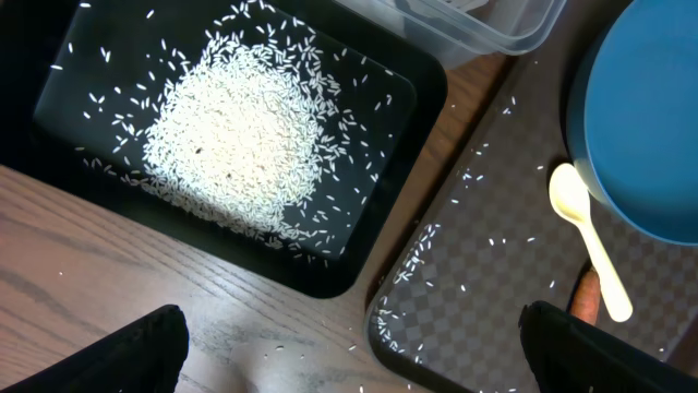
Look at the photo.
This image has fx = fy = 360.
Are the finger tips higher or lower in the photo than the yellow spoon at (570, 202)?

Lower

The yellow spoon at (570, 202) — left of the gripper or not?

No

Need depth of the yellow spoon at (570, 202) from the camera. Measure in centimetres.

29.3 cm

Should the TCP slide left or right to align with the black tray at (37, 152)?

Left

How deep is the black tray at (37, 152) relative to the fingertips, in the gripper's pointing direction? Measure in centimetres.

16.6 cm

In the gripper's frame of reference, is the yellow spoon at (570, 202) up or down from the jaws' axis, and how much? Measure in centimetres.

6.1 cm down

